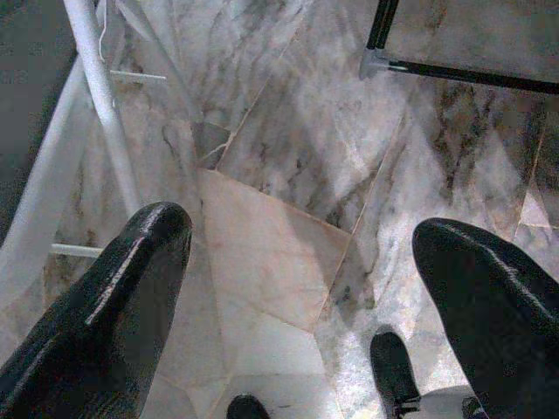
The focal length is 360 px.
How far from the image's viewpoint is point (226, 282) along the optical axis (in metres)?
0.659

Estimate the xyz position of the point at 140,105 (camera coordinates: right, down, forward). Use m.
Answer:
(-0.302, -0.220, 0.750)

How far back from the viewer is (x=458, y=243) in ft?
0.269

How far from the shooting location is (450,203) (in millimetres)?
723

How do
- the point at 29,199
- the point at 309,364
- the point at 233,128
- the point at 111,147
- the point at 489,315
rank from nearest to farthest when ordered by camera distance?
1. the point at 489,315
2. the point at 29,199
3. the point at 111,147
4. the point at 309,364
5. the point at 233,128

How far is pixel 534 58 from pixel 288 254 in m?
0.759

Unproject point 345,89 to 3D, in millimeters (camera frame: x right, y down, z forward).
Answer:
(138, -265, 786)

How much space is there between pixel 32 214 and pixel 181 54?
2.058 feet

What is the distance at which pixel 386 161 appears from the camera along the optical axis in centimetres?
74.0

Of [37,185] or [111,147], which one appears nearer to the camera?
[37,185]

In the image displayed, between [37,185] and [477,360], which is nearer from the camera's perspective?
[477,360]

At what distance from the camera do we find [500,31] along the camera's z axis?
0.866 m

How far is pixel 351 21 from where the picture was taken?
2.755 feet

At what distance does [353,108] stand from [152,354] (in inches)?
29.93

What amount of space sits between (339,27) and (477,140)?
0.406 m

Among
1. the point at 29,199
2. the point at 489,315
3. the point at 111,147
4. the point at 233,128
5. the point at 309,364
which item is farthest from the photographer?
the point at 233,128

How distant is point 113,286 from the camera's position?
62 mm

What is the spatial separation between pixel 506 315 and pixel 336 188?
0.658 metres

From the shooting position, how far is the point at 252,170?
2.368 feet

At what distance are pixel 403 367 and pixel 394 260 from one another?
0.190 m

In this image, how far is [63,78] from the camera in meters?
0.307

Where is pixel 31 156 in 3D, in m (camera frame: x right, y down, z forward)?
(-0.199, -0.042, 0.281)

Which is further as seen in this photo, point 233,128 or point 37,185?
point 233,128
